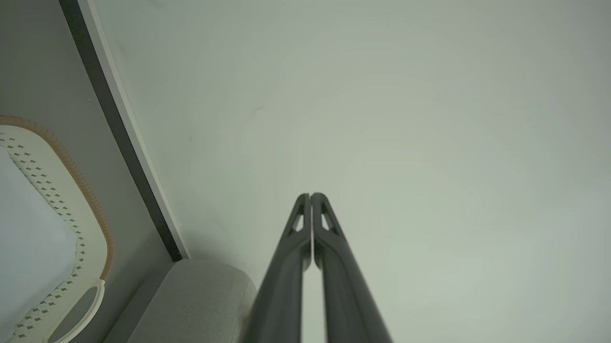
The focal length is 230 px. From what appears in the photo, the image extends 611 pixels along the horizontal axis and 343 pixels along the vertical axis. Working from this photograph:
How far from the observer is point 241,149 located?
590 mm

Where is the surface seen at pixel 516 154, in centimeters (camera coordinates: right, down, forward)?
(52.8, -6.9, 56.5)

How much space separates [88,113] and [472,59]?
836 millimetres

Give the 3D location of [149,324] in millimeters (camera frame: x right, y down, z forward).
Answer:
(-360, 331, 522)

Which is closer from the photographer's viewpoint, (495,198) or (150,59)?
(150,59)

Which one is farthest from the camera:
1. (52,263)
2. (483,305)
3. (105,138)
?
(483,305)

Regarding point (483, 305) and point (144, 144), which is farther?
point (483, 305)

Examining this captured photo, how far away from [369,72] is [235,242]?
64.1 cm

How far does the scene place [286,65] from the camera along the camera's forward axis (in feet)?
1.579

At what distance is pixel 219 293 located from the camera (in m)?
0.601

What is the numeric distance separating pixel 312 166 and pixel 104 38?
525mm

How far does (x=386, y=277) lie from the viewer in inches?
33.64

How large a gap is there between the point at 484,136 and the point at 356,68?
352 mm

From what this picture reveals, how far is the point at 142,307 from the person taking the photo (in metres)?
0.566

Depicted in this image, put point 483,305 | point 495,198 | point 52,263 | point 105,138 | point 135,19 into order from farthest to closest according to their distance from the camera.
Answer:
point 483,305 > point 495,198 > point 105,138 > point 135,19 > point 52,263

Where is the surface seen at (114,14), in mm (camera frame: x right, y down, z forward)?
(-377, -331, 436)

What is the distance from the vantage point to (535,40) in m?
0.433

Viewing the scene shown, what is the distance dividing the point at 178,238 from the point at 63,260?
1.274 feet

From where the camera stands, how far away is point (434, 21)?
0.429m

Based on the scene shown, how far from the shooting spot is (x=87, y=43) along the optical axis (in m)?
0.456

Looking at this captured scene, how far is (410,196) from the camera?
651 millimetres

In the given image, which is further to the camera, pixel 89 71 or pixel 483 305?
pixel 483 305

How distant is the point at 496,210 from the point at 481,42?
47.2cm
